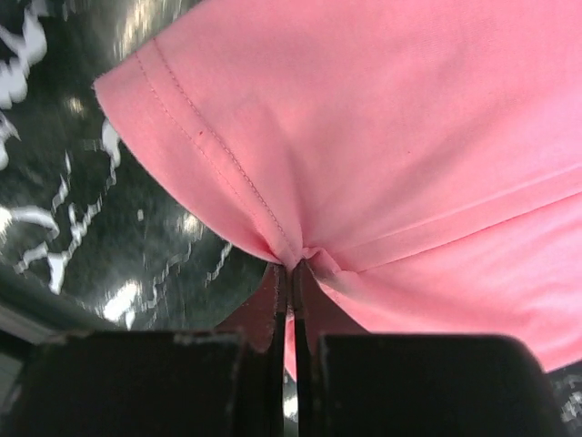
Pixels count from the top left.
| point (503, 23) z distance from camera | 11.5 cm |
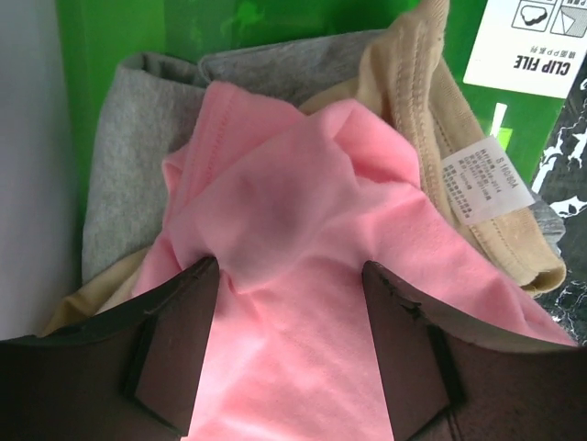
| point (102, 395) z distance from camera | 6.1 cm |
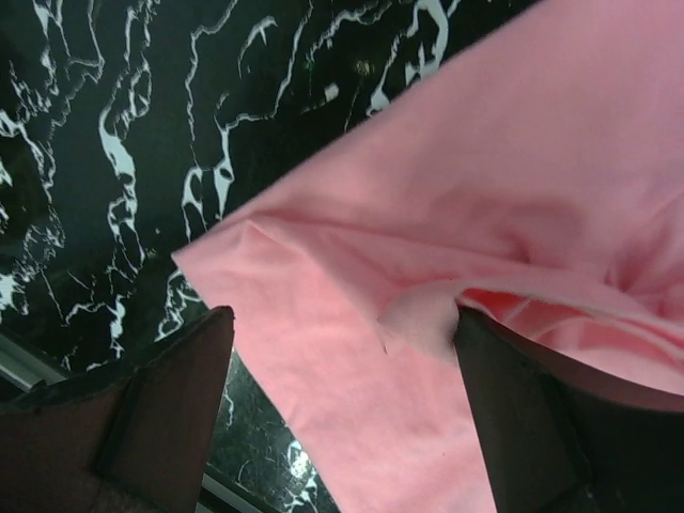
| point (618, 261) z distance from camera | 15.6 cm |
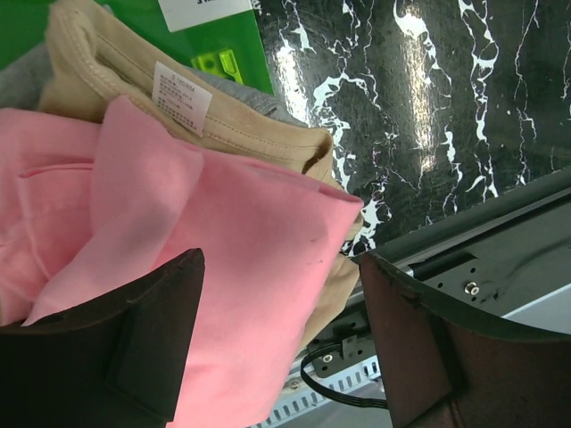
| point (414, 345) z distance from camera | 9.1 cm |
